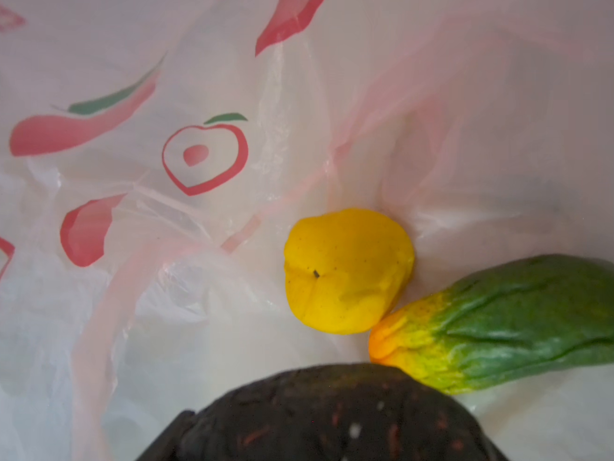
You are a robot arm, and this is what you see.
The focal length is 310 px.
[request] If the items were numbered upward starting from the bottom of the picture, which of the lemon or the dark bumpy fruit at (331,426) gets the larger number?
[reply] the lemon
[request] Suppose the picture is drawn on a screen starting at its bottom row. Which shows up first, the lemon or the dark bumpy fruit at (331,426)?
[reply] the dark bumpy fruit
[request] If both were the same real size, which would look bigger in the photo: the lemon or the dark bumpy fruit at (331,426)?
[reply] the dark bumpy fruit
